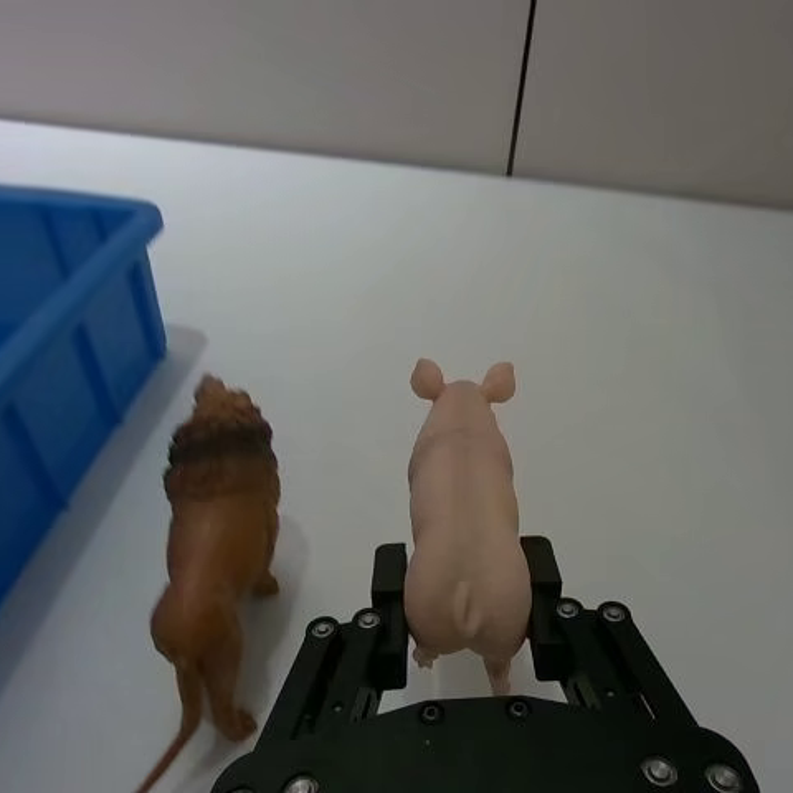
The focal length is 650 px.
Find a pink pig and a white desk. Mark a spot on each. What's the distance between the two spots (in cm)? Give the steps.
Pink pig: at (460, 481), depth ≈ 16.1 cm
White desk: at (745, 329), depth ≈ 37.6 cm
Offset across the image ≈ 18.1 cm
Depth offset = 37.6 − 16.1 = 21.5 cm
Distance = √(offset across the image² + depth offset²) = √(18.1² + 21.5²) = 28.1 cm
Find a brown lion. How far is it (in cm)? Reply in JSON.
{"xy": [217, 512], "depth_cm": 18.4}
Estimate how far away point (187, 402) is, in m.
0.29
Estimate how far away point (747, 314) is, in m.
0.39
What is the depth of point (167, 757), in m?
0.17
